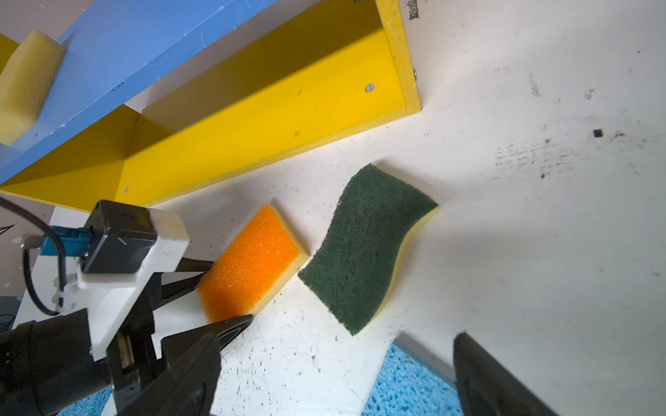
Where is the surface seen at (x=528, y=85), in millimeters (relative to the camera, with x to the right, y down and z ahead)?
(155, -90, 193)

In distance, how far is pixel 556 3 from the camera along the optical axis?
0.200m

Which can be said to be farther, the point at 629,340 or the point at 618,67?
the point at 618,67

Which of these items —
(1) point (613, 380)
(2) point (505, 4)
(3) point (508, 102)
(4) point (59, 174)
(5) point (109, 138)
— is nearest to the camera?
(1) point (613, 380)

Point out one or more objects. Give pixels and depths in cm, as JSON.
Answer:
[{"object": "wavy dark-green sponge", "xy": [362, 251], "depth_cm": 19.1}]

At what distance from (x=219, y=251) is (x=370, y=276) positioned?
195 millimetres

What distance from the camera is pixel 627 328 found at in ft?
0.443

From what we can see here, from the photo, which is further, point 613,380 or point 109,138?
point 109,138

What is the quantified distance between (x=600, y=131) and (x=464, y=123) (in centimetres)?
8.4

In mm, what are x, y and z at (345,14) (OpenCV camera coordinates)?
(15, -216, 294)

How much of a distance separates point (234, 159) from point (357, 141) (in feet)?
0.527

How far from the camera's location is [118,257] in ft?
0.500

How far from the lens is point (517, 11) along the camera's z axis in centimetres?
21.3

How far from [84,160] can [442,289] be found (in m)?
0.537

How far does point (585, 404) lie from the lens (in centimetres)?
13.4

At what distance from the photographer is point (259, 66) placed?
34.2 centimetres

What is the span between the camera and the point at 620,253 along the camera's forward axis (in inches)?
5.67

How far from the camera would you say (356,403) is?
0.186m
